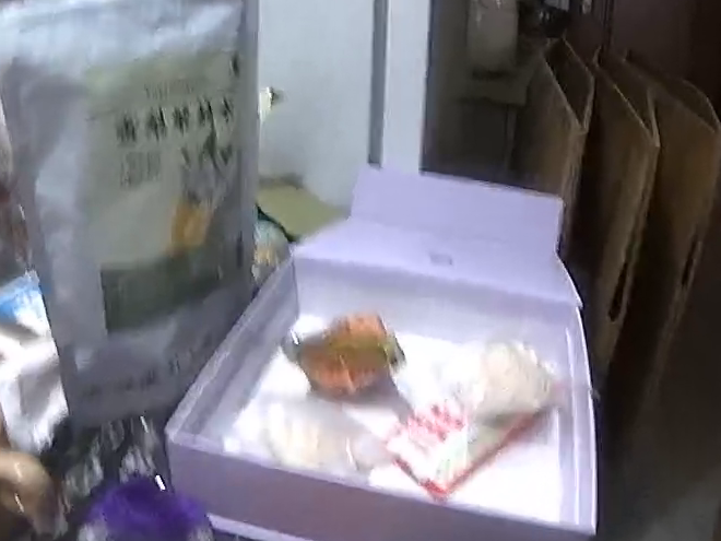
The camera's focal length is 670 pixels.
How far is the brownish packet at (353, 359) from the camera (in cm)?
43.1
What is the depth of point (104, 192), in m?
0.356
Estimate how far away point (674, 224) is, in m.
0.757
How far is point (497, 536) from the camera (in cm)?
30.2
